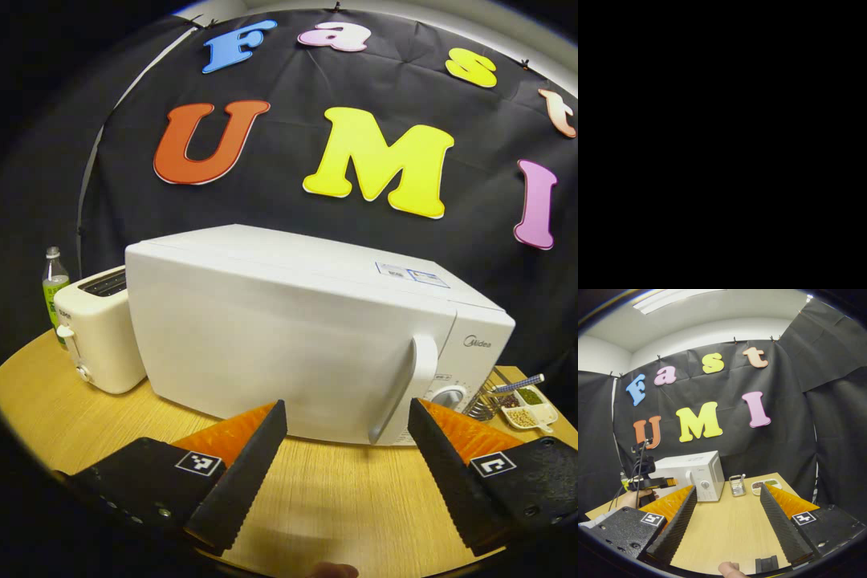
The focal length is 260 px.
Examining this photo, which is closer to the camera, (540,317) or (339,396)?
(339,396)

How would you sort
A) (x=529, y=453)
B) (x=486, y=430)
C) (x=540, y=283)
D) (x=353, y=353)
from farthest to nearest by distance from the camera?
(x=540, y=283), (x=353, y=353), (x=486, y=430), (x=529, y=453)

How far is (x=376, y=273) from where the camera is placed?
253mm

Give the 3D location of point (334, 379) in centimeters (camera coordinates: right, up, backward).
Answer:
(4.0, -9.8, -22.9)

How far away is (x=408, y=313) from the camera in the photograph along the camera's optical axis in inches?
7.48

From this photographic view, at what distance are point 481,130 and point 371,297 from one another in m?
0.672

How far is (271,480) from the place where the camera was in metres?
0.213

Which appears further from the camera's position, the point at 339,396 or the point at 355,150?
the point at 355,150

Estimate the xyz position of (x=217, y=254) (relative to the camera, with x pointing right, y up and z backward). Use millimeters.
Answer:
(-70, 37, -238)

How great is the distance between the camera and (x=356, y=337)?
208 millimetres

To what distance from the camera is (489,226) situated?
465 millimetres

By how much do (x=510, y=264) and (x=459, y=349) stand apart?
51.8 centimetres

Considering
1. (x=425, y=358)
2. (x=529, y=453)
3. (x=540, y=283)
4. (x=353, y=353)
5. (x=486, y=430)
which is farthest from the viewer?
(x=540, y=283)

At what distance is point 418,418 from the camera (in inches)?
4.30

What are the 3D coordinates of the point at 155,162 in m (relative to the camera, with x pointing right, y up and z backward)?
(-0.388, 0.375, -0.546)

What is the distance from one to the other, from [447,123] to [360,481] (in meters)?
0.832

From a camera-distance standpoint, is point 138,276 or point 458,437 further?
point 138,276

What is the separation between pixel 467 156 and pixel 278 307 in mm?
623

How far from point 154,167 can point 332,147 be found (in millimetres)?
470

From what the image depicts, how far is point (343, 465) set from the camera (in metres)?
0.238

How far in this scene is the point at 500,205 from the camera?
0.442m

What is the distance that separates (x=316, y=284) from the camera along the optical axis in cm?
20.4

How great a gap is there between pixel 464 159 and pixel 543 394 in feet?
3.254
